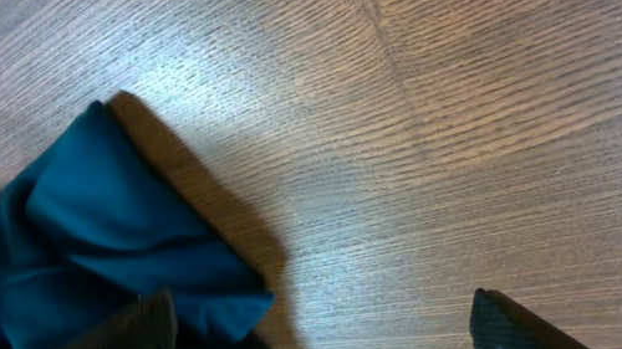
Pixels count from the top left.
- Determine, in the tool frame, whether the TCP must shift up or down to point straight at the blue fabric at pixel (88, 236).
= down
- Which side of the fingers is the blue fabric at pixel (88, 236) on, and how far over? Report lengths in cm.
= 13 left
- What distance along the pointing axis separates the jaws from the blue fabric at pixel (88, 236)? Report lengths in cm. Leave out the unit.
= 11
